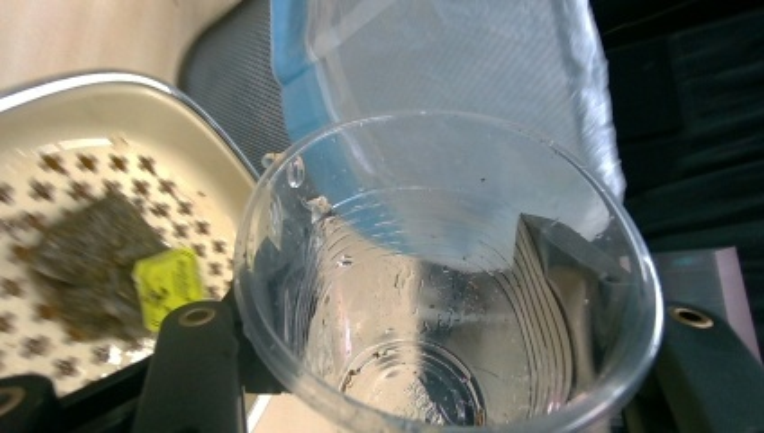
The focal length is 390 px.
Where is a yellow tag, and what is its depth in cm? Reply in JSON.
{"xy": [168, 282], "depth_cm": 16.1}
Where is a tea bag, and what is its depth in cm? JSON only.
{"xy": [85, 246], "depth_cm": 14.3}
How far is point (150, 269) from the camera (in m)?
0.155
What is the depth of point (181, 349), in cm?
6.1
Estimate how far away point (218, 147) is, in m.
0.175
